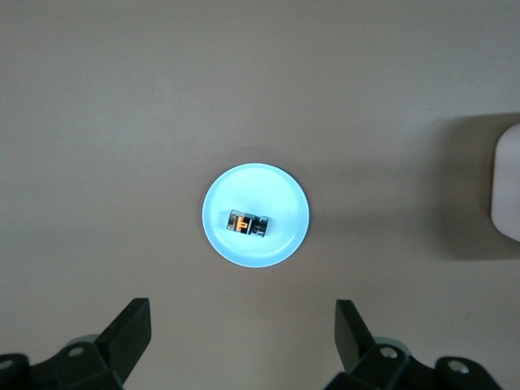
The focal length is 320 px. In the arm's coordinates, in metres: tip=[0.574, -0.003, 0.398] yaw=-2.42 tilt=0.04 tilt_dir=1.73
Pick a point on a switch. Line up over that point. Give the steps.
Switch: at (245, 223)
Going straight down, the gripper lands at: (262, 205)
Offset right in the picture ≈ -0.028 m
Offset up in the picture ≈ -0.024 m
Picture right, in the arm's axes = (cos(yaw), sin(yaw)) = (cos(-2.42), sin(-2.42)) = (-0.751, -0.661)
Picture up, in the arm's axes = (-sin(yaw), cos(yaw)) = (0.661, -0.751)
Move = offset right × picture right + offset up × picture up = -0.028 × (-0.751, -0.661) + (-0.024) × (0.661, -0.751) = (0.005, 0.037) m
Target = tip + move = (0.574, -0.003) + (0.005, 0.037) = (0.579, 0.034) m
Length of the move = √(0.005² + 0.037²) = 0.037 m
Already lined up (within 0.02 m)? 0.037 ≥ 0.02, so no
